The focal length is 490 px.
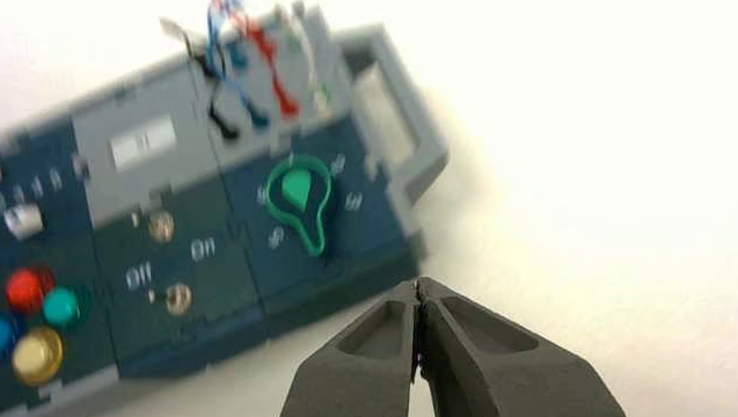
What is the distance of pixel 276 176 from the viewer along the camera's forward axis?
318 millimetres

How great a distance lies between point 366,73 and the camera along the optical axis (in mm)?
422

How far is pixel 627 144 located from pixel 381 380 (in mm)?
383

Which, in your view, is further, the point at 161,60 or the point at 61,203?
the point at 161,60

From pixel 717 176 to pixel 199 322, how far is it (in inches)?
15.41

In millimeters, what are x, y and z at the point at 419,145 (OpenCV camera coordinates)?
(35, -42, 330)

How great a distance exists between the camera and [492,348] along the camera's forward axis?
0.297 ft

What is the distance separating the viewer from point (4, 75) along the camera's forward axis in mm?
539

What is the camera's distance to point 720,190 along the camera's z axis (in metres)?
0.363

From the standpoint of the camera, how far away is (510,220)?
1.275 ft

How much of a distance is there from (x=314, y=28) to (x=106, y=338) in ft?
0.860

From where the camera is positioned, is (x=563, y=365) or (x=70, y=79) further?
(x=70, y=79)

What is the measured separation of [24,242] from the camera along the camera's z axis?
1.182 feet

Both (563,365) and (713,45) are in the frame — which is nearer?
(563,365)

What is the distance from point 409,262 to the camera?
0.325m

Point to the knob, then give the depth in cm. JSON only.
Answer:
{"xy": [299, 199], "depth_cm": 30.8}

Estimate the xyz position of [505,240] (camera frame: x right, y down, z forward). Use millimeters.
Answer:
(108, 25, 384)

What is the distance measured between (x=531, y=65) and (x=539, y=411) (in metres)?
0.409
